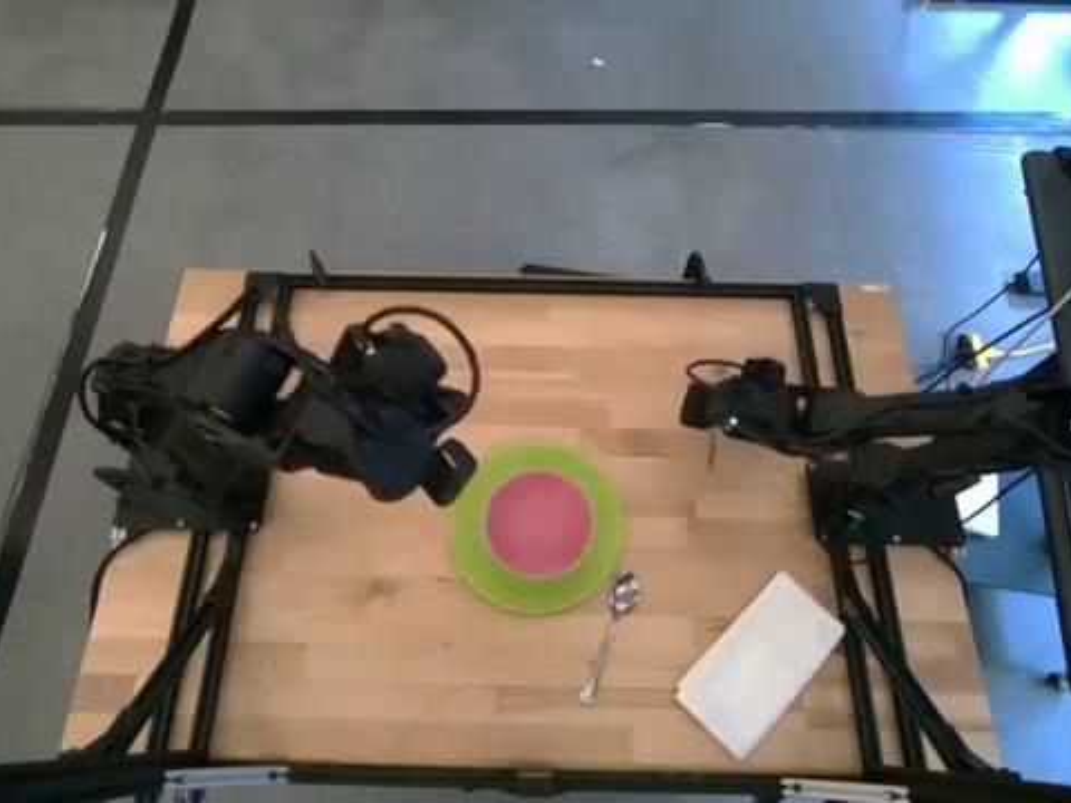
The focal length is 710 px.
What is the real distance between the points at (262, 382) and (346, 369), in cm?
15.2
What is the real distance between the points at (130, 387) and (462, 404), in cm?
27.7
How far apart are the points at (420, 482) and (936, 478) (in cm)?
63.9
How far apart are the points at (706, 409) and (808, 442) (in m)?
0.169
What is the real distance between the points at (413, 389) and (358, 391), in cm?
5.0
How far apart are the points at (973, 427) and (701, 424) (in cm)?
33.7
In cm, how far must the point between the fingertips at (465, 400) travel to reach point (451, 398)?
2.1
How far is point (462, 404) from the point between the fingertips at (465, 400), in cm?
2.1
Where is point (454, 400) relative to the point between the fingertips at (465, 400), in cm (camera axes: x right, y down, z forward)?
-0.8, 0.0, -2.7
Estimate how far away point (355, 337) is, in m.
0.633
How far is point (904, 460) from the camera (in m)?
0.885
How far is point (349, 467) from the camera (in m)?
0.478
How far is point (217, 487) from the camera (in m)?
0.899
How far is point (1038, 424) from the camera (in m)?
0.741
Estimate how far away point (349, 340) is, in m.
0.635
